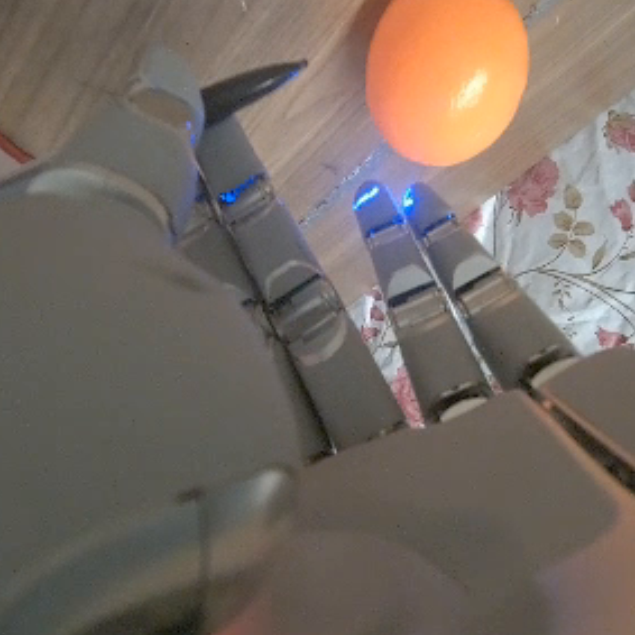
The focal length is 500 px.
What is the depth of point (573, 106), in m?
0.46
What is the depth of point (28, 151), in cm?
20.4
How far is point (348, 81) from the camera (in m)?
0.27
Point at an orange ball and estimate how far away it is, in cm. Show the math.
Pixel: (447, 75)
Opposite edges: (374, 40), (520, 98)
Span in the image = sqrt((520 - 374)**2 + (98 - 40)**2) = 157 px
Physical span ~ 6.8 cm
Depth = focal length * physical span / span in the image = 500 * 6.8 / 157 = 21.7 cm
